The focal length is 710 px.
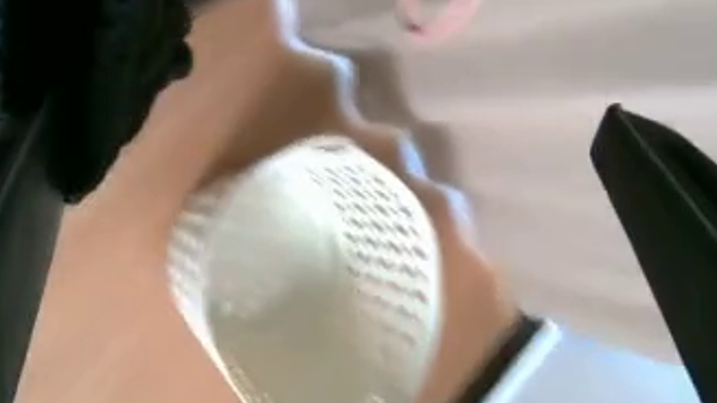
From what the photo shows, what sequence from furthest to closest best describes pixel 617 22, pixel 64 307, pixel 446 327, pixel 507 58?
pixel 446 327 > pixel 64 307 > pixel 507 58 > pixel 617 22

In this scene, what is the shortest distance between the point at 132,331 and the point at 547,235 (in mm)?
719

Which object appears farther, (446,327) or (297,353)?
(446,327)

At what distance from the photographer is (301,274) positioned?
1.312 metres

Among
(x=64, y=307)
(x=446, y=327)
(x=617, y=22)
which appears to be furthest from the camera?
(x=446, y=327)

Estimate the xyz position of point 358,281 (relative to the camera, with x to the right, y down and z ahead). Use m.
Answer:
(-0.005, 0.137, 1.263)

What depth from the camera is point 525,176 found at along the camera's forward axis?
1149 millimetres

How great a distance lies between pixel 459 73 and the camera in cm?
103.7

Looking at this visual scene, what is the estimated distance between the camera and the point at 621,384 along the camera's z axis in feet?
4.355

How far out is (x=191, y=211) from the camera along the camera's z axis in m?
1.133

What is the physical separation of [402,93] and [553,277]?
0.454m

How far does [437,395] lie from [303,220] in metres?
0.487

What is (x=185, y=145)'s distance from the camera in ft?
3.945

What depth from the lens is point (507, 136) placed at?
1.081 meters

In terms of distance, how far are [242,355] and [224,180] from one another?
307 mm

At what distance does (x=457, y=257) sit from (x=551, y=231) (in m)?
0.296

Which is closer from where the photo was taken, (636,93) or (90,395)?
(636,93)

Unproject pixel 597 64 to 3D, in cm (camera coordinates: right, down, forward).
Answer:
(26.0, -15.2, 81.2)

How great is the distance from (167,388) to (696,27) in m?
0.963

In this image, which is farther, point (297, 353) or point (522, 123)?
point (297, 353)

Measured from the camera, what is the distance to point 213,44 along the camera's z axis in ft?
3.982

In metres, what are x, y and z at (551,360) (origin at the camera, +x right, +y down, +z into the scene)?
(0.371, 0.308, 1.466)

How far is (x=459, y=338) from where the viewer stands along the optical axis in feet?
4.974
